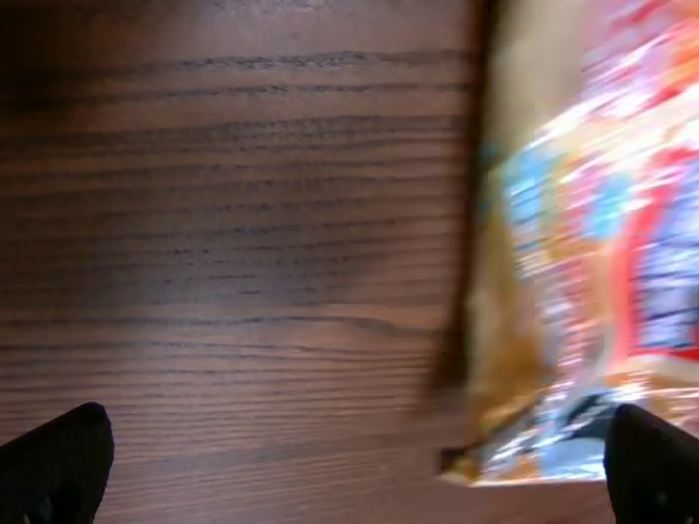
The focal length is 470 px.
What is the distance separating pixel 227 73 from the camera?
0.13 metres

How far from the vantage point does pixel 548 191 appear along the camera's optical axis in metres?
0.14

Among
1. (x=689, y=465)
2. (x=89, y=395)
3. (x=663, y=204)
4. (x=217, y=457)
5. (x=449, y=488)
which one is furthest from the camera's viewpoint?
(x=449, y=488)

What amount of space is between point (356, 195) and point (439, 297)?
0.06 m

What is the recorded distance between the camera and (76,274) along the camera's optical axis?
14.1cm

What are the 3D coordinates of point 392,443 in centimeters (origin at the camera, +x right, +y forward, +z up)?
(2.1, 22.8, -8.8)

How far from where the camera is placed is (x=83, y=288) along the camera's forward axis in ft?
0.47

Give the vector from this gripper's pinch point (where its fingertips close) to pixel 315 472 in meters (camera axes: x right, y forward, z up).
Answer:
(-0.015, 0.126, -0.065)

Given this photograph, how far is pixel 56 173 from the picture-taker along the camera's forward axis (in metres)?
0.13

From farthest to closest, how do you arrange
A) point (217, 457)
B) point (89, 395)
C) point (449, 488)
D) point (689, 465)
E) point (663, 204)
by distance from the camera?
point (449, 488), point (217, 457), point (89, 395), point (663, 204), point (689, 465)

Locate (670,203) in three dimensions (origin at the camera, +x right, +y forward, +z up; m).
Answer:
(0.097, 0.142, 0.018)

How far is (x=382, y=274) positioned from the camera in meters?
0.18

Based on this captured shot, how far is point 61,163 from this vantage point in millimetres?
125

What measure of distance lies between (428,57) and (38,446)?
0.14 meters

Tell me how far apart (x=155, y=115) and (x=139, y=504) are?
0.16 m

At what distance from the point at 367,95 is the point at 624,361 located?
0.397ft

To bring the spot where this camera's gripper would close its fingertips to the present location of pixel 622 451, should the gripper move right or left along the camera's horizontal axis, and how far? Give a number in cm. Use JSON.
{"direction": "right", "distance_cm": 4.9}

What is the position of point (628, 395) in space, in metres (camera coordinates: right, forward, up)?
(0.097, 0.163, -0.046)

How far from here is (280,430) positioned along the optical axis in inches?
7.88

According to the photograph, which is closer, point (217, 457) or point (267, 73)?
point (267, 73)

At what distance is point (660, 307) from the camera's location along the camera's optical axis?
153 millimetres

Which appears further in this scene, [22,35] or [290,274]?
[290,274]

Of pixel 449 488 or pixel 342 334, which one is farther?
pixel 449 488

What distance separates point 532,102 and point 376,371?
12.1 cm

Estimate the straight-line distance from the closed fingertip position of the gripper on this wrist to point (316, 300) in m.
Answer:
0.08

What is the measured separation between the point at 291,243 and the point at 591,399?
116 millimetres

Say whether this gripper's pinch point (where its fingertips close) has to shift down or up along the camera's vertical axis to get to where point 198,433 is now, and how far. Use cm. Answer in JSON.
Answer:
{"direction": "down", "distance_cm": 3.4}
